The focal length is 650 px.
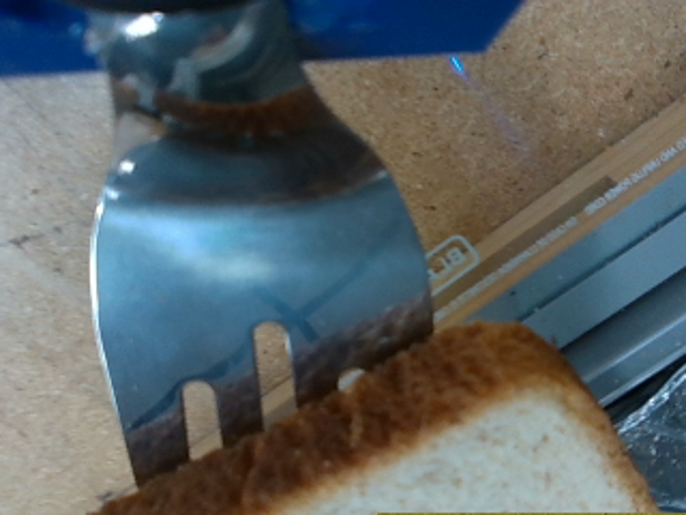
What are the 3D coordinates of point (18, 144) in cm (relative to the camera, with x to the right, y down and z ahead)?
(-11.2, -3.7, 22.2)

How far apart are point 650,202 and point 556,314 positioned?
0.04 metres

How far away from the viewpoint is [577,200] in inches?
7.05

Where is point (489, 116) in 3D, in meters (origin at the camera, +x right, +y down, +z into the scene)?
(0.047, -0.048, 0.228)

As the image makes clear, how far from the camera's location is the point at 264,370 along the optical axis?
0.880ft

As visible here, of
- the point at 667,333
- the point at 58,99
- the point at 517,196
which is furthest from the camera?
the point at 517,196

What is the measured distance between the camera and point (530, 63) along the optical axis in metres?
0.22

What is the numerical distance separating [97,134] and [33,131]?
21mm

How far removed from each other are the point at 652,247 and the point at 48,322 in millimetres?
212

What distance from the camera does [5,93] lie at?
0.21 m

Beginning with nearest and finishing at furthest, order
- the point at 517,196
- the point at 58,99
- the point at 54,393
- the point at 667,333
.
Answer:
the point at 667,333, the point at 58,99, the point at 517,196, the point at 54,393

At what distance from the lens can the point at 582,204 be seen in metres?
0.18

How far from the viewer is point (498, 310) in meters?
0.18

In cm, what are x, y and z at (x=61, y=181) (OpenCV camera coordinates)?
(-10.1, -2.5, 22.8)

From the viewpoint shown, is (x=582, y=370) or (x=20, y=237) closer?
(x=582, y=370)

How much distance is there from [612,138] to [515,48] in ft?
0.16

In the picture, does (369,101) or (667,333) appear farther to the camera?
(369,101)

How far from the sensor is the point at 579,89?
0.742ft

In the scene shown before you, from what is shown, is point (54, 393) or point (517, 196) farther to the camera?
point (54, 393)

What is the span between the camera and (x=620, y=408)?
0.17m

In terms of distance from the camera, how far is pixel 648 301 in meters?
0.18

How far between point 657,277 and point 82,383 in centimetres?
21.4
